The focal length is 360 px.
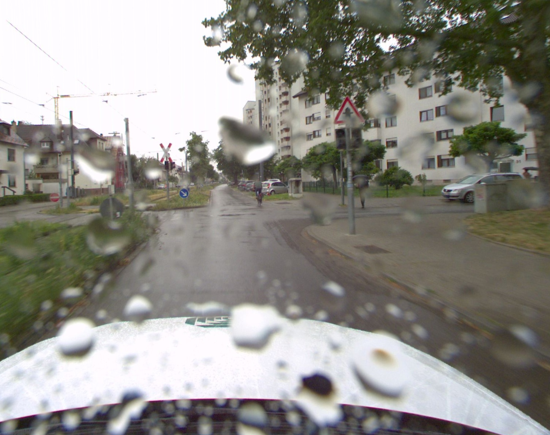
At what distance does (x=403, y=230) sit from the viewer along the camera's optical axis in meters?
10.6

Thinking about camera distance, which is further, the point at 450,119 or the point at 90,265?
the point at 450,119

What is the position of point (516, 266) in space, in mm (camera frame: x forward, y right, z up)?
(6566, 3692, -711)

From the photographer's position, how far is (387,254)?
7697 millimetres

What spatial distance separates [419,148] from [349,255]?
141 feet

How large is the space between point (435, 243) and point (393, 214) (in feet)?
26.5

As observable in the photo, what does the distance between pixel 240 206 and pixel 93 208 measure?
1002 centimetres

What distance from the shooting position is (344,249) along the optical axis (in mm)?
8212

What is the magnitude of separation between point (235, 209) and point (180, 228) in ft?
14.6

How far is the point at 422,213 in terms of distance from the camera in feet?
54.9

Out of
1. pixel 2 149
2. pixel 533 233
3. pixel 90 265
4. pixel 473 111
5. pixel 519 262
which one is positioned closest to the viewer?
pixel 90 265

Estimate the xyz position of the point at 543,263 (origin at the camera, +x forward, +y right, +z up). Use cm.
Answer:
(665, 410, -66)

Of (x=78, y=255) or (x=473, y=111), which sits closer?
(x=78, y=255)

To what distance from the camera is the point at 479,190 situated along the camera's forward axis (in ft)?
45.8

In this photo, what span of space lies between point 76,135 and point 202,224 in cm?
4285

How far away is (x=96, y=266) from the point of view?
5532 mm

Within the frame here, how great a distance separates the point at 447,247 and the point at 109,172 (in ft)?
200

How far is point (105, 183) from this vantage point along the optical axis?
56431 millimetres

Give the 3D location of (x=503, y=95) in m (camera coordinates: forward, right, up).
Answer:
(18.58, 10.43, 5.73)

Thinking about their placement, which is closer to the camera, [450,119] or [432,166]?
[450,119]

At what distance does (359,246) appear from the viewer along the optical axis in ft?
27.9

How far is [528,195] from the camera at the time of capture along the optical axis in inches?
543

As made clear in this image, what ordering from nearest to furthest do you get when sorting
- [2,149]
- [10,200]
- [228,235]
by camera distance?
[228,235]
[10,200]
[2,149]
